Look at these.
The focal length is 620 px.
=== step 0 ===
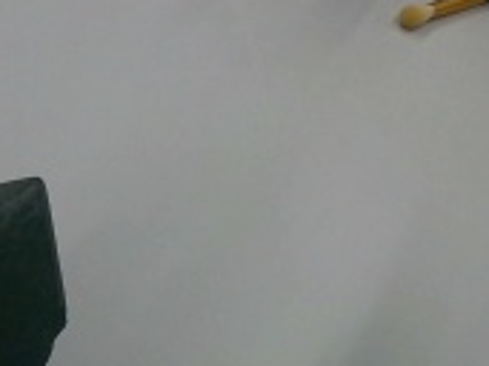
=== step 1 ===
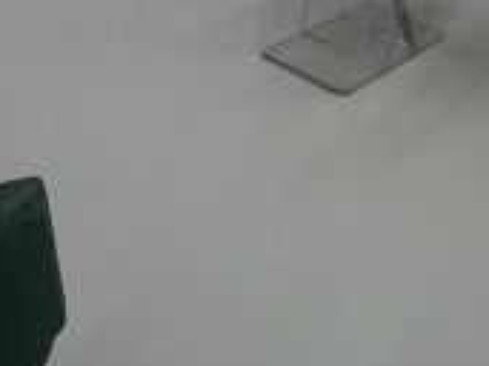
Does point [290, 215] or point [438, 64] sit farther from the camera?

Point [438, 64].

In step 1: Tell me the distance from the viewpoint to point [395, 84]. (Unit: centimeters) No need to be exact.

34 cm.

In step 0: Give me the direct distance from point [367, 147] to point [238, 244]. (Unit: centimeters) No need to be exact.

6 cm.

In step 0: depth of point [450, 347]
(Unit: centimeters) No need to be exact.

18 cm.

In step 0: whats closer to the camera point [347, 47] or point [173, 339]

Point [173, 339].

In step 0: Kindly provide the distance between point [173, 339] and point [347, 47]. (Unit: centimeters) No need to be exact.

14 cm.

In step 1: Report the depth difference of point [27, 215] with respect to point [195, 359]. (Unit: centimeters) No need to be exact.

-11 cm.

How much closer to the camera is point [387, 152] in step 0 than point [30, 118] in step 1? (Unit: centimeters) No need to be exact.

6 cm.

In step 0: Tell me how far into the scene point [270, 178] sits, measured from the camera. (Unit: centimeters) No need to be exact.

21 cm.

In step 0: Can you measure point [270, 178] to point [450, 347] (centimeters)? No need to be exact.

8 cm.

